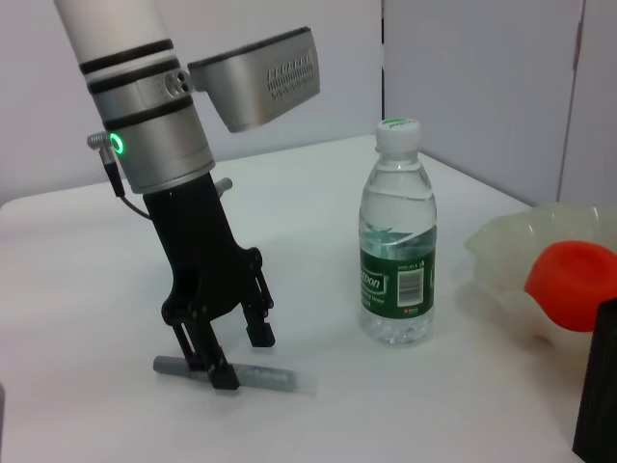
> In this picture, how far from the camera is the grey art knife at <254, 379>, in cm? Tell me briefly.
The z-distance from the camera to the grey art knife at <254, 379> is 43.7 centimeters.
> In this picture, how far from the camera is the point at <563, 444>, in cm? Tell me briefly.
The z-distance from the camera to the point at <563, 444> is 37.6 centimeters.
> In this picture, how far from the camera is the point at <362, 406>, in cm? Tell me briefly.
The z-distance from the camera to the point at <362, 406> is 41.6 centimeters.
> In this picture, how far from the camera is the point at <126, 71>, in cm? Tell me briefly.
The z-distance from the camera to the point at <126, 71> is 33.4 centimeters.
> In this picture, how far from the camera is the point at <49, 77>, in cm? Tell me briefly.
The z-distance from the camera to the point at <49, 77> is 79.3 centimeters.
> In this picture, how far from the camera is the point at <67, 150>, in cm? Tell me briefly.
The z-distance from the camera to the point at <67, 150> is 84.0 centimeters.
